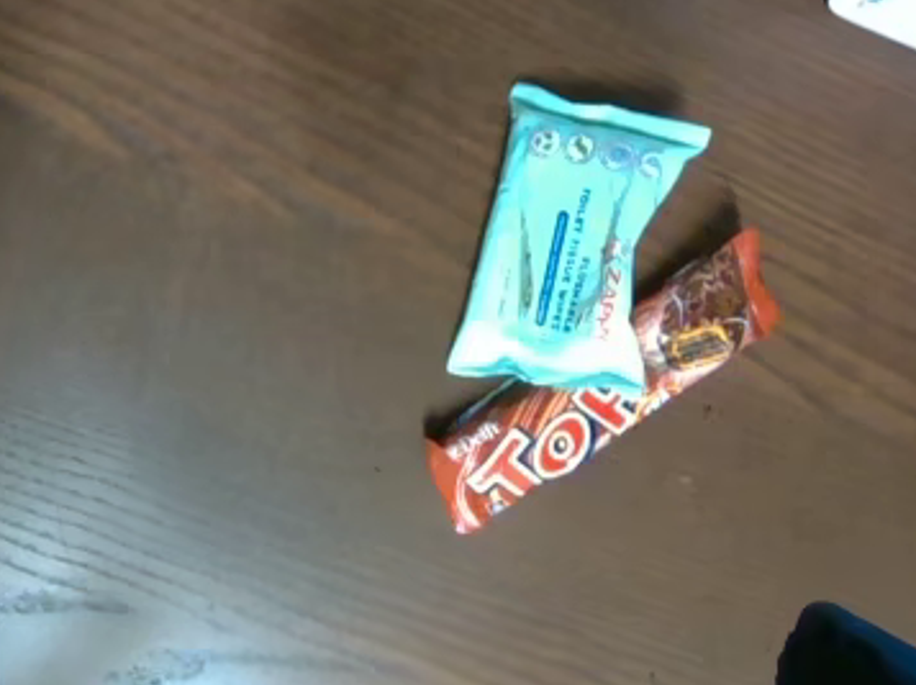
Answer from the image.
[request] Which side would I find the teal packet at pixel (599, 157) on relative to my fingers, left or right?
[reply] right
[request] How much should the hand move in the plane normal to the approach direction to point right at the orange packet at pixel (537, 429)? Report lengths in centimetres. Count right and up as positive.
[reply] [6.8, -11.6]
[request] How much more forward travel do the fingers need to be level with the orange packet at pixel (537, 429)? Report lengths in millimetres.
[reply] 240
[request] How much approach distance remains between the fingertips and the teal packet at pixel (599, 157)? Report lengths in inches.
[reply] 10.9
